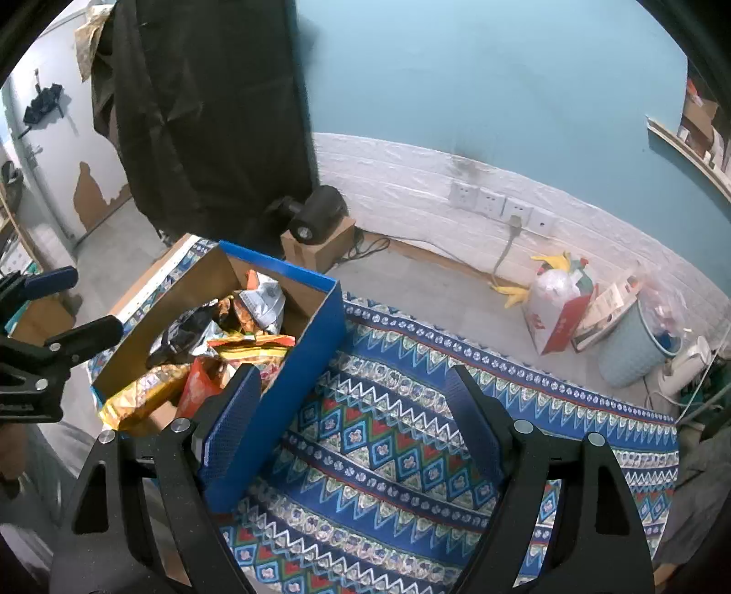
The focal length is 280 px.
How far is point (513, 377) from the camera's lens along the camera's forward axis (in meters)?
0.328

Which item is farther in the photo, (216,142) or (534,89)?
(216,142)

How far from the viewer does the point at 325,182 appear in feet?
3.286

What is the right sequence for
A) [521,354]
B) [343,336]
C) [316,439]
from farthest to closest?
[521,354]
[343,336]
[316,439]

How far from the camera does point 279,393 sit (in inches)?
10.49

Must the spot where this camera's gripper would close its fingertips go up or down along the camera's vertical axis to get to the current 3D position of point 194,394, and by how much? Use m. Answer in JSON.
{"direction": "down", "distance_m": 0.068}

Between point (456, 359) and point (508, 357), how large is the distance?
0.079 meters

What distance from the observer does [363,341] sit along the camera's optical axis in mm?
392

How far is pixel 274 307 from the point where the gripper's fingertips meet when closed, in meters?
0.209

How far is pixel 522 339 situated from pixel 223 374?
84.3 cm

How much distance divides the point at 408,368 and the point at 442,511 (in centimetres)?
19.4

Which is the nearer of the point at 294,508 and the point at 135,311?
the point at 294,508

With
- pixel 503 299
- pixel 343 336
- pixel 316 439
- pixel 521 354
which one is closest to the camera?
pixel 316 439

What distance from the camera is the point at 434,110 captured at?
621 millimetres

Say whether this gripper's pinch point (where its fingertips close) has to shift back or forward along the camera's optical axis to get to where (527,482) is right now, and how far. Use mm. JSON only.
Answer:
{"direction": "back", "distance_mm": 81}

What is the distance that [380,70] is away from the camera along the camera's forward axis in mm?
595

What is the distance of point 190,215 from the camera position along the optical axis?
2.207ft

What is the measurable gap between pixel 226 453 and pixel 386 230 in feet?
3.342

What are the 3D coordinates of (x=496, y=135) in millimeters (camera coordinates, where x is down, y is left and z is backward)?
(-420, -374, -583)

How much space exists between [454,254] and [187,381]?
90.3 cm

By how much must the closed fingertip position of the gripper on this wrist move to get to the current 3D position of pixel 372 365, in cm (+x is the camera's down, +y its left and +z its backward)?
(5.2, -2.3, -22.6)

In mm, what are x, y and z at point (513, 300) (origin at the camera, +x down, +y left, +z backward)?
(14, -545, -854)

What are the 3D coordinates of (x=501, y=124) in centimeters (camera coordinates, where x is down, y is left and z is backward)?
(-44.1, -37.9, -55.0)

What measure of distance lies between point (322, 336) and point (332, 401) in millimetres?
86

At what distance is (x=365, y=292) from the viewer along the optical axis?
939mm

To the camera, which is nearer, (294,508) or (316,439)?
(294,508)

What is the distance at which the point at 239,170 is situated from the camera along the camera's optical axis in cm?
69.5
